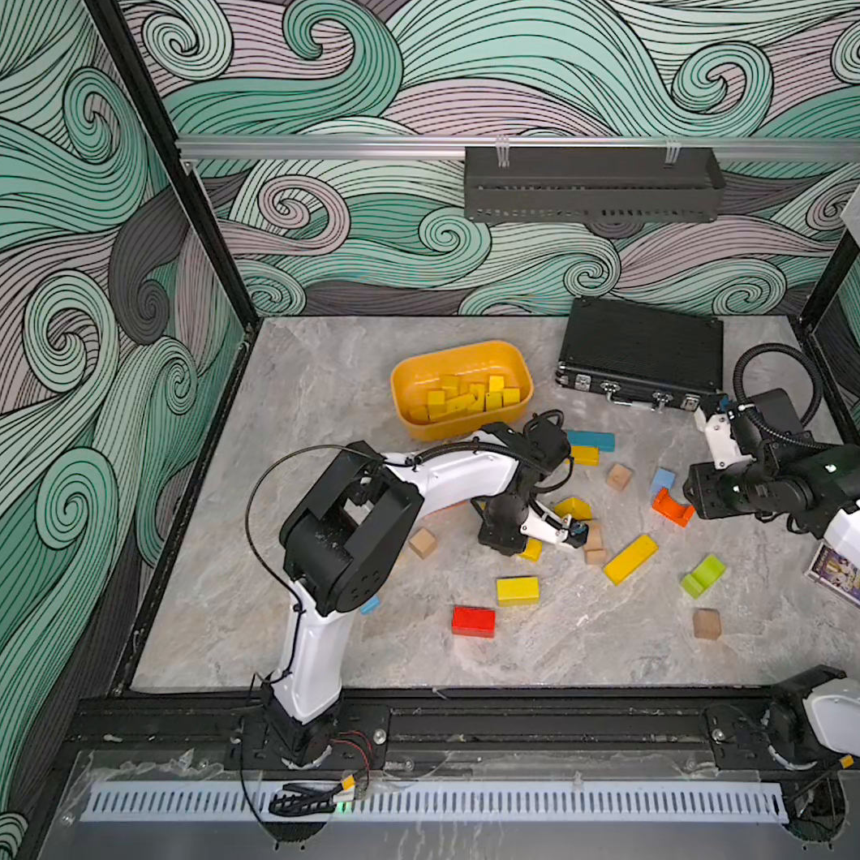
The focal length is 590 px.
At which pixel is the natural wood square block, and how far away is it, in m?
(618, 476), 0.973 m
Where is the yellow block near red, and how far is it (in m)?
(509, 591), 0.848 m
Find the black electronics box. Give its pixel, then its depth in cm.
(603, 340), 115.3 cm
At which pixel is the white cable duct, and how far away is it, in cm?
(710, 801), 71.4 cm
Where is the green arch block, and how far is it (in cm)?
(701, 579), 86.7 cm
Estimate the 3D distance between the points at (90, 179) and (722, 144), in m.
0.940
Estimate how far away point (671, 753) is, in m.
0.739
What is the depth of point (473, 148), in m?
0.955
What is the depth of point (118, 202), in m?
0.866
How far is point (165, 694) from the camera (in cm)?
79.4
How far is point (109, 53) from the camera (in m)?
0.838
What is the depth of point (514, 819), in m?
0.702
